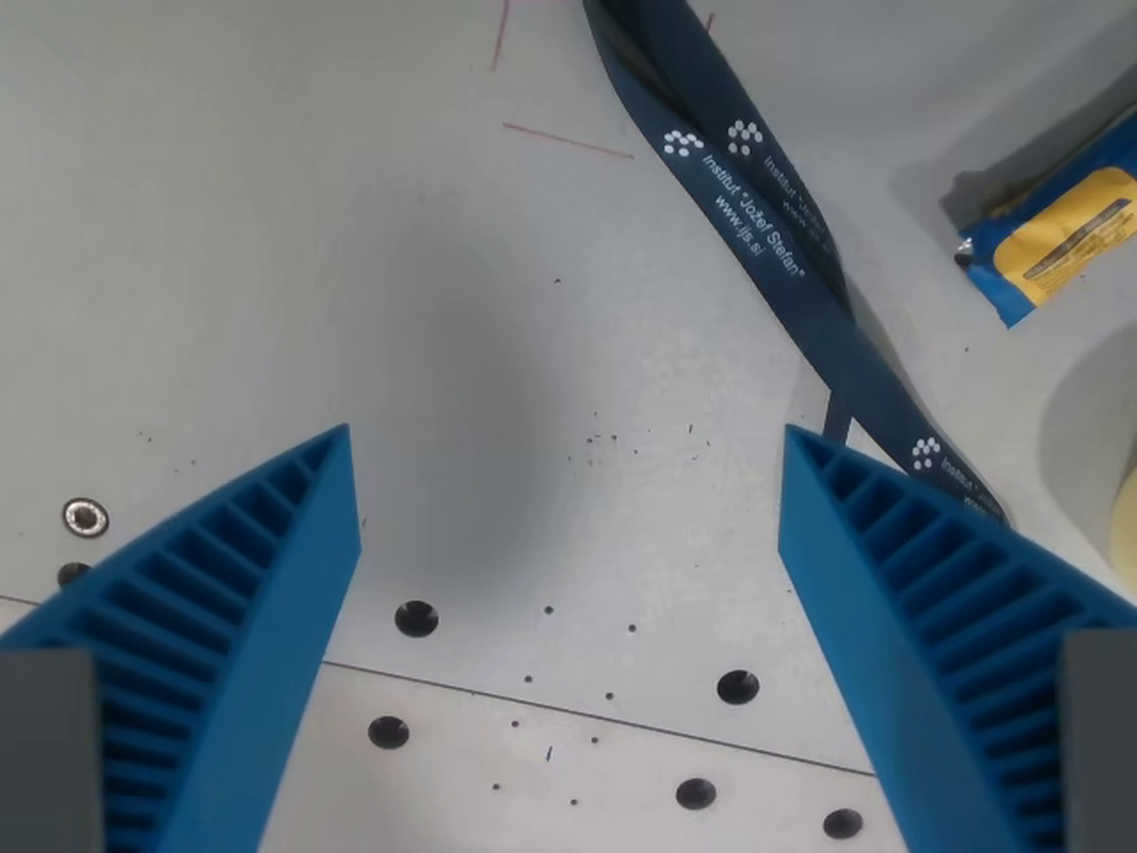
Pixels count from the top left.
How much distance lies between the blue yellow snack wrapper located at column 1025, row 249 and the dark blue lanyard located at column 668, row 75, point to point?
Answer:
about 0.129 m
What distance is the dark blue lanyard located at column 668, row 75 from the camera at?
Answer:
about 0.349 m
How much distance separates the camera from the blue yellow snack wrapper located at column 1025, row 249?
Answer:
about 0.353 m
